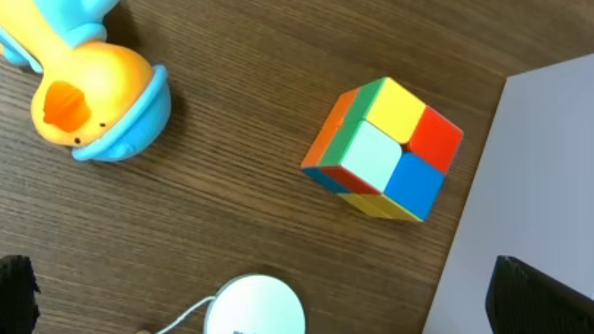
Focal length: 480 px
Question: To get the white disc toy at (256,323) over to the yellow-and-blue duck toy at (73,38), would it have to go right or left in the image?
Answer: left

Question: With the yellow-and-blue duck toy at (73,38) as the fixed target, is the white disc toy at (256,323) moved down or up in the image?
Answer: up

